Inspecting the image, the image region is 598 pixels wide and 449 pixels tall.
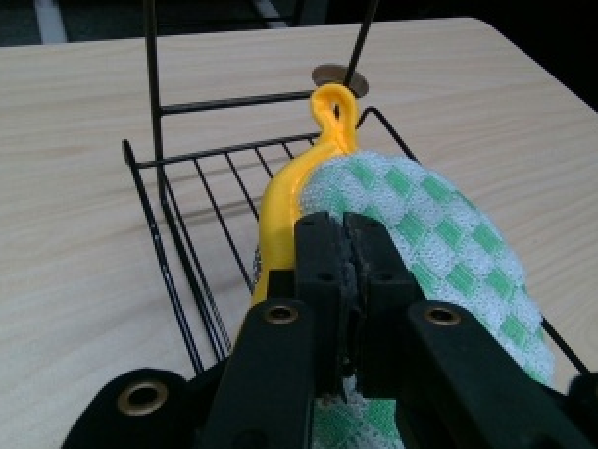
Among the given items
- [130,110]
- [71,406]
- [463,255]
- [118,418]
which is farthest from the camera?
[130,110]

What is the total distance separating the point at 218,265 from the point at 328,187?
0.12 meters

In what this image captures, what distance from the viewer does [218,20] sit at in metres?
1.44

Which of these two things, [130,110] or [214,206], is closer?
[214,206]

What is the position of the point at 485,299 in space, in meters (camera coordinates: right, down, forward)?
(0.055, 0.022, 0.124)

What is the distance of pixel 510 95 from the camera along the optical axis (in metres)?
0.40

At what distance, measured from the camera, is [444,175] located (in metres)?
0.31

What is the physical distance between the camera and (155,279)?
22.0 cm

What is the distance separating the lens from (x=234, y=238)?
9.64 inches

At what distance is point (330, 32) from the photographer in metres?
0.41

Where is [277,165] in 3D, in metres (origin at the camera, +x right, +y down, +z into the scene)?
(-0.015, -0.039, 0.286)

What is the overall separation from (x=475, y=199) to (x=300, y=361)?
0.908 feet

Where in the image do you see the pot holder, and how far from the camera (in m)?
[414,228], 0.134 m

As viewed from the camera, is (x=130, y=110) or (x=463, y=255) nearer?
(x=463, y=255)

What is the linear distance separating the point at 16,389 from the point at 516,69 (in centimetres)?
48.8

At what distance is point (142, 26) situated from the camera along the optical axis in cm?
142.9

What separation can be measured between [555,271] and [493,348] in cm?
25.5

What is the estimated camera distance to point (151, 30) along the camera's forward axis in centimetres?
17.0
